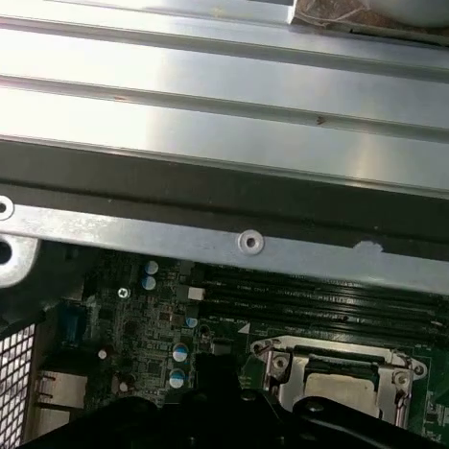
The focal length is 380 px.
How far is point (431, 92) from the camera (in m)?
0.248
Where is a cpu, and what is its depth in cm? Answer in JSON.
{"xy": [343, 384], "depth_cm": 21.1}
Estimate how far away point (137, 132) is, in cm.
24.9
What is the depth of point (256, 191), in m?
0.074
